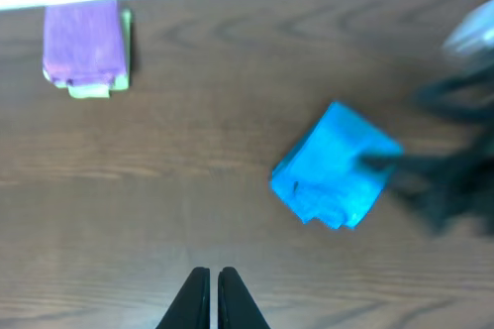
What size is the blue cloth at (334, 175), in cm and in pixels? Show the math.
Physical span ≈ 15.5 cm
Edges: (298, 216), (375, 129)
Span in pixels = √((375 - 298)² + (216 - 129)²) = 116 px
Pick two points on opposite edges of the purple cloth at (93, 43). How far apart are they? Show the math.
Physical span ≈ 11.3 cm
Edges: (44, 49), (122, 40)
Span in pixels = √((122 - 44)² + (49 - 40)²) = 79 px
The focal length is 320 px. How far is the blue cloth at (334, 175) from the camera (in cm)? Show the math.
Distance = focal length × physical span / span in pixels = 320 × 15.5 / 116 = 42.8 cm
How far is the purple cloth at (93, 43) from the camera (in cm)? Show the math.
Distance = focal length × physical span / span in pixels = 320 × 11.3 / 79 = 45.8 cm
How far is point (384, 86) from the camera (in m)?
0.483
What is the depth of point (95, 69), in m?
0.463
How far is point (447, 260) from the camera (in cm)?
40.0
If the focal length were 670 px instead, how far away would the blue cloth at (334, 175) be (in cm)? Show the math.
Distance = focal length × physical span / span in pixels = 670 × 15.5 / 116 = 89.5 cm
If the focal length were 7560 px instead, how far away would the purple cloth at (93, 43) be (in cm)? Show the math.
Distance = focal length × physical span / span in pixels = 7560 × 11.3 / 79 = 1081.4 cm
